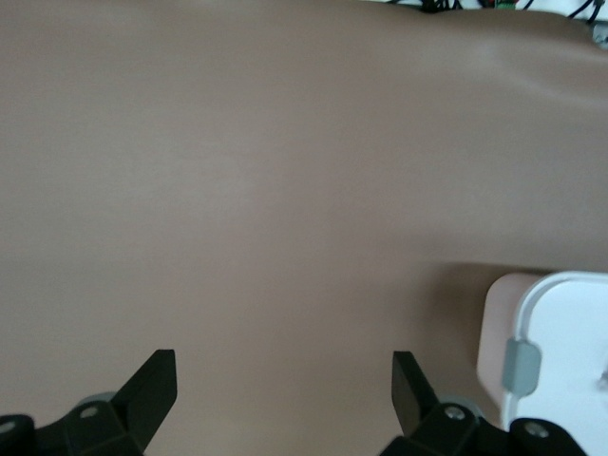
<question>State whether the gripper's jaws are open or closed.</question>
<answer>Open</answer>
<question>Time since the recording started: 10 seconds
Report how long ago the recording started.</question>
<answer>The recording started 10 seconds ago.</answer>
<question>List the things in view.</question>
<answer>Black gripper fingers, white container with grey-green clip, beige-brown surface, dark cables</answer>
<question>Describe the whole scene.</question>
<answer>A robot gripper with two black fingers is positioned over a smooth, plain beige-brown surface. A white container with a grey-green clip sits at the lower right, partly out of frame. Some dark cables are visible against a bright background along the top right edge.</answer>
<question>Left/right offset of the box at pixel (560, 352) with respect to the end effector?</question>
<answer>12.2 inches right.</answer>
